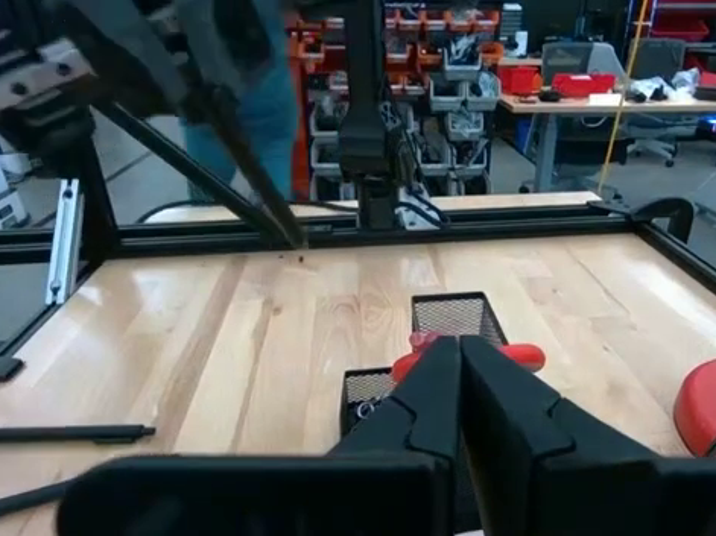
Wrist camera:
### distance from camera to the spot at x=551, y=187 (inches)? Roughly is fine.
103 inches

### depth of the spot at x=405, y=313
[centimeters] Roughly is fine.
51 centimeters

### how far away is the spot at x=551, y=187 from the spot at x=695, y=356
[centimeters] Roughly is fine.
238 centimeters

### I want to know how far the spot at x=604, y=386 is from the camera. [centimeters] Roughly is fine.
39 centimeters

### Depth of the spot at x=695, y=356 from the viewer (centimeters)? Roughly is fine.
41 centimeters

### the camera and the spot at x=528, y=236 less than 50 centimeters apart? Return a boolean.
False

